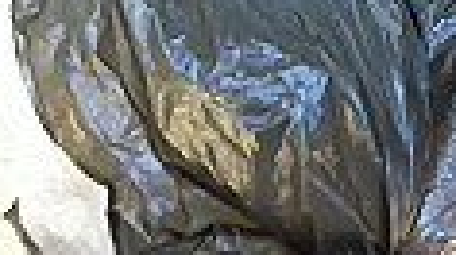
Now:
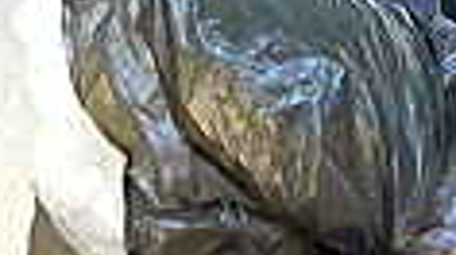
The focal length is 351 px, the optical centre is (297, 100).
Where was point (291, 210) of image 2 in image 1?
[287, 226]
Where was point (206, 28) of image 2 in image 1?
[174, 48]
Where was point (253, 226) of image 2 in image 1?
[249, 246]
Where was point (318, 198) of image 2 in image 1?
[313, 213]
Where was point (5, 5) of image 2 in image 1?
out of view
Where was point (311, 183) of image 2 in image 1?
[303, 201]
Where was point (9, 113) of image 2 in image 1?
out of view
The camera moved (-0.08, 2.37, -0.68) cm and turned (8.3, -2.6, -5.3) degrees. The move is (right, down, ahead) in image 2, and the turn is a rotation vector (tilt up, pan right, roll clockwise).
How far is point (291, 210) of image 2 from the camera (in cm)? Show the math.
Match in image 1: (287, 226)
Lens distortion: small
Without the rotation = (287, 226) rotated by (-8.3, 2.6, 5.3) degrees = (288, 286)
Parallax in y = 286 - 210 = 76 px
Pixels from centre = 286 - 100 = 186 px
Depth = (focal length * move down - pixels from centre * move ahead) / parallax = (351 * 2.37 - 186 * (-0.68)) / 76 = (831.87 - (-126.48)) / 76 = 958.35 / 76 = 12.6 cm
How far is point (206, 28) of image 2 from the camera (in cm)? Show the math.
Match in image 1: (174, 48)
Lens distortion: small
Without the rotation = (174, 48) rotated by (-8.3, 2.6, 5.3) degrees = (196, 89)
Parallax in y = 89 - 28 = 61 px
Pixels from centre = 89 - 100 = -11 px
Depth = (focal length * move down - pixels from centre * move ahead) / parallax = (351 * 2.37 - (-11) * (-0.68)) / 61 = (831.87 - 7.48) / 61 = 824.39 / 61 = 13.5 cm
